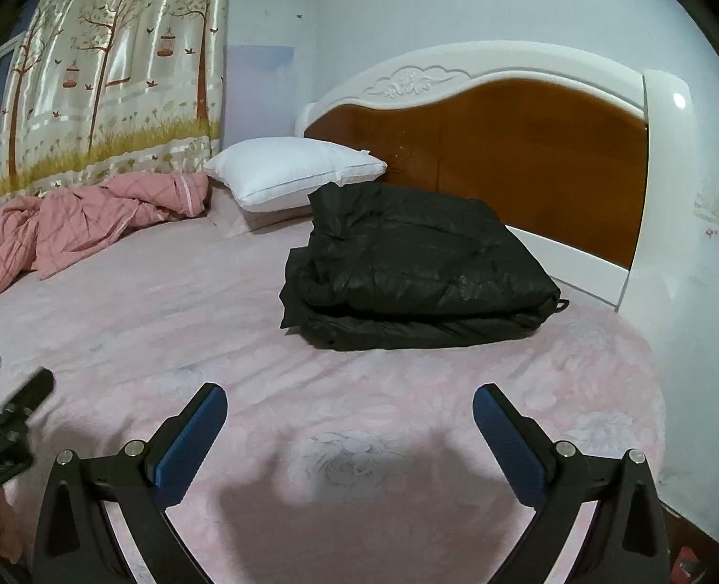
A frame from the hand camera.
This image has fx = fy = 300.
Q1. what's the gap in depth from pixel <285, 319> to pixel <182, 214>
Use a full sentence.
A1. Compared with pixel <285, 319>, pixel <182, 214> is farther from the lens by 61.4 cm.

Q2. Need the farther of pixel <184, 200> and pixel <251, 476> from the camera. Use a full sentence.
A2. Between pixel <251, 476> and pixel <184, 200>, the one that lies farther from the camera is pixel <184, 200>.

Q3. Relative to the camera, is pixel <309, 495> nearer than pixel <229, 383>? Return a boolean.
A3. true

Q4. At what distance from the camera does pixel <378, 361> appear? Use a full sentence.
A4. The range from the camera to pixel <378, 361> is 24.9 cm.

Q5. how far pixel <285, 319> from pixel <229, 383>
Use a full sentence.
A5. Measured in 3D, the distance from pixel <285, 319> to pixel <229, 383> is 9.2 cm.

Q6. Say how far pixel <182, 214> is from pixel <378, 361>. Use a full sentence.
A6. The distance of pixel <182, 214> from pixel <378, 361> is about 98.4 cm.

Q7. Please estimate how far pixel <309, 495> lies from pixel <184, 200>. Use a full sentence.
A7. Measured point to point, pixel <309, 495> and pixel <184, 200> are 103.6 cm apart.

